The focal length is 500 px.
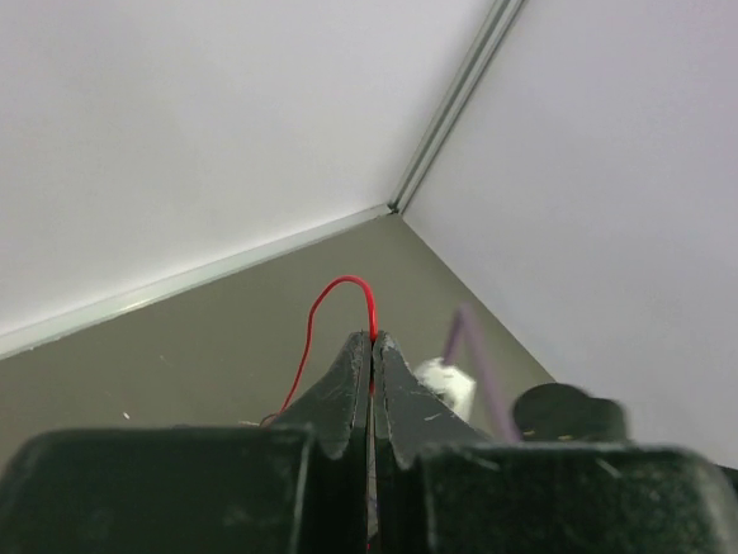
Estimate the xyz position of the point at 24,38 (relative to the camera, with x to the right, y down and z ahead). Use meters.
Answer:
(-0.244, -0.169, 0.349)

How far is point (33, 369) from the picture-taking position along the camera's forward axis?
0.513 m

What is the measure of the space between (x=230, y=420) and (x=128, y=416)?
10.5cm

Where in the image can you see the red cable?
[370,308]

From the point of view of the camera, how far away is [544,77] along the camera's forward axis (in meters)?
0.690

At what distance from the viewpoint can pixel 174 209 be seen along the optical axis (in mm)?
573

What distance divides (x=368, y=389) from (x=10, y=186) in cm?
45.7

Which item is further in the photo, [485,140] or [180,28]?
[485,140]

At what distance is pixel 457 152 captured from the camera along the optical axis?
82.6 centimetres

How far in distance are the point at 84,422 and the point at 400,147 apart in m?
0.589

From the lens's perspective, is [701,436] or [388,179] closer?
[701,436]

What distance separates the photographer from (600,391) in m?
0.784

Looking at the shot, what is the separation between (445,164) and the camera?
85.0 centimetres

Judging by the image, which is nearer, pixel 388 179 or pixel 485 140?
pixel 485 140

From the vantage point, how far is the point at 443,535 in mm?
30

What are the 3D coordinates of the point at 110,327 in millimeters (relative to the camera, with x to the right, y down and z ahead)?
(-302, 59, 575)

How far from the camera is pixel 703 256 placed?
2.046ft

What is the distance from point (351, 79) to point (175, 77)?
23.3 cm
